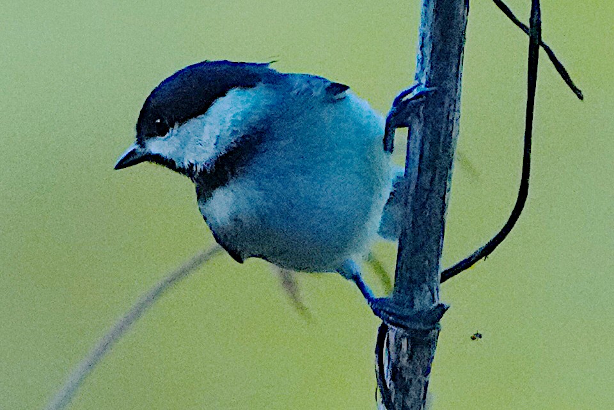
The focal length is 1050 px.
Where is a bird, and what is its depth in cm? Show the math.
Pixel: (276, 163)
Edges: (151, 93), (396, 229)
Size in the image = sqrt((396 - 151)**2 + (229 - 93)**2) = 280 px
Actual size ~ 6.8 cm
Depth = focal length * actual size / size in the image = 1050 * 6.8 / 280 = 25.5 cm
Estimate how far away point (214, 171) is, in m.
0.26
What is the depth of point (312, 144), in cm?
25.1
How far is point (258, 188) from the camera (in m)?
0.25
